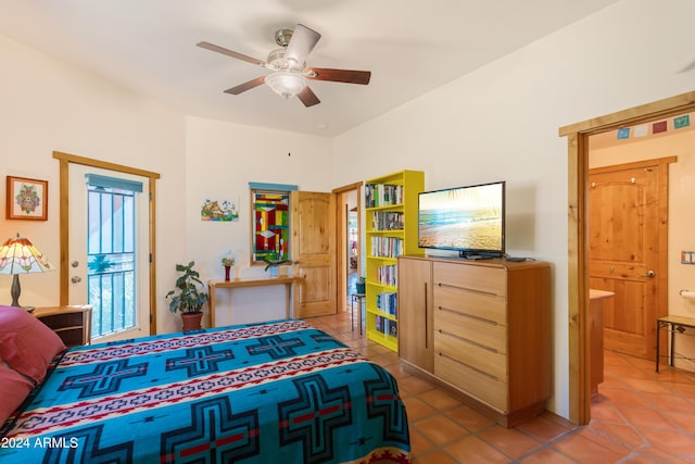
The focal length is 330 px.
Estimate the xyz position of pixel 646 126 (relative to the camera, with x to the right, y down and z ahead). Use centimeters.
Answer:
(202, -71, 222)

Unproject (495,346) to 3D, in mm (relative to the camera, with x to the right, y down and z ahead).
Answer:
(1012, 778, 2236)

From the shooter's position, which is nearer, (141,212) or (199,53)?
(199,53)

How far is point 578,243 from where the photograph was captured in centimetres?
222

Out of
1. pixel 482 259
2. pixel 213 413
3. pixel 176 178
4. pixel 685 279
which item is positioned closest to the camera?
pixel 213 413

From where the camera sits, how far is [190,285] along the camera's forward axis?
405 centimetres

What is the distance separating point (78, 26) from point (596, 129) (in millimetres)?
3691

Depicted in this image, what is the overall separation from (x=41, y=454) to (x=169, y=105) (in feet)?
12.5

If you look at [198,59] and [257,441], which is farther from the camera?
[198,59]

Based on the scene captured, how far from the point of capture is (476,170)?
2943 millimetres

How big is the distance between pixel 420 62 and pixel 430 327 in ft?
7.50

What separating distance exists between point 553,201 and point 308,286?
11.6ft

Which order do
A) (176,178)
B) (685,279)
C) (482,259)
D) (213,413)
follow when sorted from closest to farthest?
(213,413), (482,259), (685,279), (176,178)

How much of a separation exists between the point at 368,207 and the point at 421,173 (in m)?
0.75

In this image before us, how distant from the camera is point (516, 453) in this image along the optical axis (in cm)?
196

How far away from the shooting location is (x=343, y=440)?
147 centimetres

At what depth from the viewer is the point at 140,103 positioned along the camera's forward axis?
12.0ft

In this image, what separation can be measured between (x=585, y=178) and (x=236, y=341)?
259 cm

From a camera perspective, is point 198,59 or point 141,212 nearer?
point 198,59

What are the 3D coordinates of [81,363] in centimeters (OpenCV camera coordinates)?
(-143, 71, 177)

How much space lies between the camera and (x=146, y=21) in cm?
228

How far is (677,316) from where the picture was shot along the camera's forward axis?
10.5 feet

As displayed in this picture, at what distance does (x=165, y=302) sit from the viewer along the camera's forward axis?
399 cm
